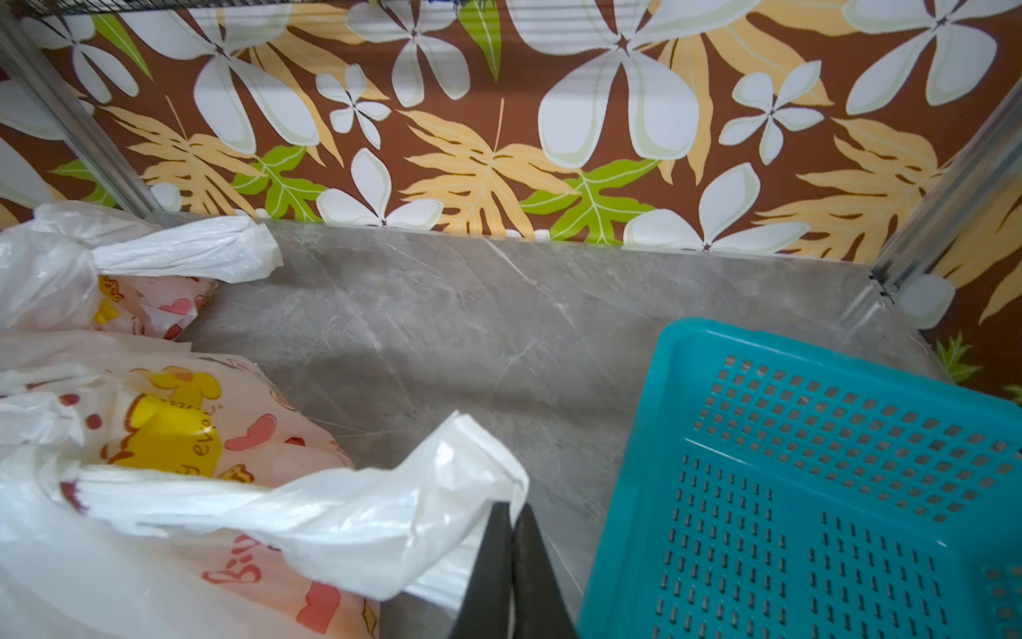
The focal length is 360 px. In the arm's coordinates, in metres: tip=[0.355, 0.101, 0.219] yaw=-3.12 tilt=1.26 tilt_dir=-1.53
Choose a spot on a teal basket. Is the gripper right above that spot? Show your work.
Teal basket: at (817, 502)
Going straight down, the gripper lands at: (528, 635)
Gap right in the picture ≈ 0.227 m
Gap up in the picture ≈ 0.075 m
Picture right, in the arm's axes = (cos(yaw), sin(yaw)) = (cos(-3.12), sin(-3.12)) = (-1.000, -0.022)
Picture up, in the arm's axes = (-sin(yaw), cos(yaw)) = (0.022, -1.000)
Move = gap right × picture right + gap up × picture up = 0.227 × (-1.000, -0.022) + 0.075 × (0.022, -1.000) = (-0.225, -0.080) m
New position = tip + move = (0.355, 0.101) + (-0.225, -0.080) = (0.130, 0.021) m
Length of the move = √((-0.225)² + (-0.080)²) = 0.239 m
Lined up (within 0.02 m)? 0.239 ≥ 0.02, so no
